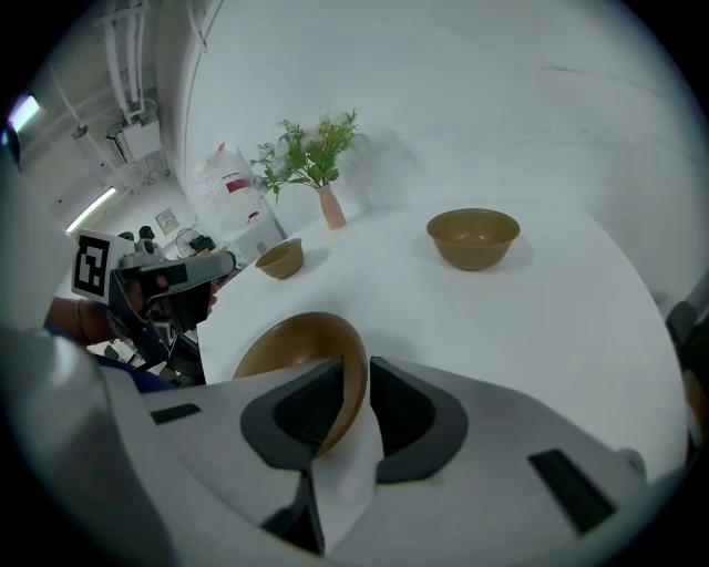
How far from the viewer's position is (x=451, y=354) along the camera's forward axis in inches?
5.06

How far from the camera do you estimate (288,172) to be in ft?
1.145

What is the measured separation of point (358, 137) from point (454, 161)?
27.8 cm

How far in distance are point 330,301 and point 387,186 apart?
1.331ft

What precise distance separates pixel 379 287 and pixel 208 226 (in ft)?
13.368

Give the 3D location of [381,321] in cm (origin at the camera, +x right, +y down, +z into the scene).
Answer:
(2.7, 4.9, 18.4)

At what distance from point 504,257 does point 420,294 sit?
13.6cm

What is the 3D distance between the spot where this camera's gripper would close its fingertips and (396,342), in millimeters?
69

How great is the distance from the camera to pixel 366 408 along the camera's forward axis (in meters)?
0.118

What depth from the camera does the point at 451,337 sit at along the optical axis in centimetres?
14.1

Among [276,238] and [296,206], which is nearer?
[296,206]

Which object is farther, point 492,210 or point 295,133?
point 295,133

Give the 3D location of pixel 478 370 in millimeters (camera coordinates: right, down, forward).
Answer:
(99, 76, 109)

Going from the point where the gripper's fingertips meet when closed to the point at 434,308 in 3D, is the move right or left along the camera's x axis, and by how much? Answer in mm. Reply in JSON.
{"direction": "right", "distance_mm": 92}

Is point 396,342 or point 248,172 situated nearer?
point 396,342

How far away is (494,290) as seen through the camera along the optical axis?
0.521 feet

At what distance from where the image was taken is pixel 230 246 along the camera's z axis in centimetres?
87.4

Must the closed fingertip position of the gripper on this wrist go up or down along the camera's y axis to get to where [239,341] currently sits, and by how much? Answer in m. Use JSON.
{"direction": "down", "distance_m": 0.051}

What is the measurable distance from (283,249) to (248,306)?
0.156 m

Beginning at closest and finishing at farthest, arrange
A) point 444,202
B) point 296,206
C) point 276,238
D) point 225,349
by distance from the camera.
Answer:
point 225,349
point 444,202
point 296,206
point 276,238

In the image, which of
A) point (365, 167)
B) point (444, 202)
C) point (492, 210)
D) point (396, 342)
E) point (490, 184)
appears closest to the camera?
point (396, 342)

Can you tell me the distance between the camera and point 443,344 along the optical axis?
138 mm

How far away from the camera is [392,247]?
301mm

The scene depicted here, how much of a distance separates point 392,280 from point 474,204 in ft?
1.033

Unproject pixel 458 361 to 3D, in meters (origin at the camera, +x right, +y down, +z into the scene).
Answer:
(0.086, 0.072, 0.122)

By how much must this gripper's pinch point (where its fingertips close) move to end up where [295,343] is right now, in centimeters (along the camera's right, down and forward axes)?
(-5.3, 1.0, 4.2)

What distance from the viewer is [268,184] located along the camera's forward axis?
0.378m
